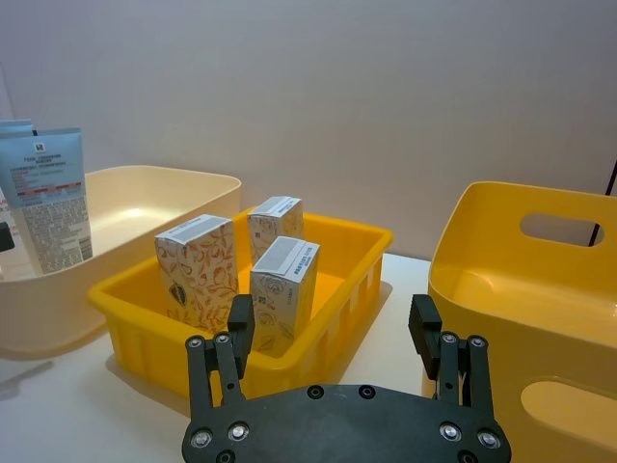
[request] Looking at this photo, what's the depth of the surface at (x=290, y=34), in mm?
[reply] The camera is 474 mm from the surface at (x=290, y=34).
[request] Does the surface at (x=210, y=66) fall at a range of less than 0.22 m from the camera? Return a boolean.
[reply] false
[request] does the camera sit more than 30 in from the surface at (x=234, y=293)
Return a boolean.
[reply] false
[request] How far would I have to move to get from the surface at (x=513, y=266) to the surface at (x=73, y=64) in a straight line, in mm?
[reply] I get 739 mm.
